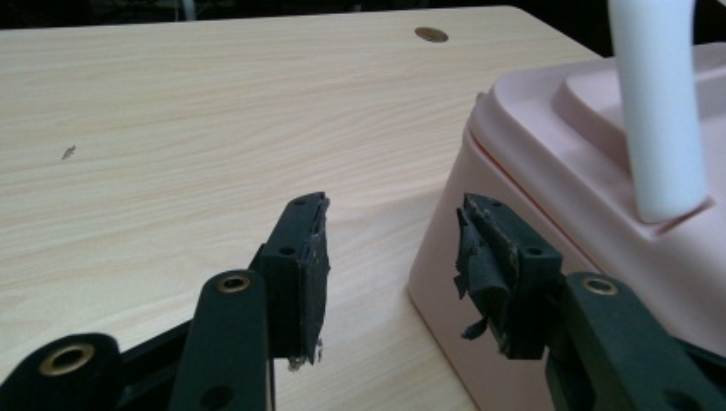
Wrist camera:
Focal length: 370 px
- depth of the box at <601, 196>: 109 mm.
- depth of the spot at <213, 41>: 424 mm.
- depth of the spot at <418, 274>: 216 mm.
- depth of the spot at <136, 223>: 246 mm.
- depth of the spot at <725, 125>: 131 mm.
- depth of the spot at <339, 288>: 236 mm.
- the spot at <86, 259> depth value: 224 mm.
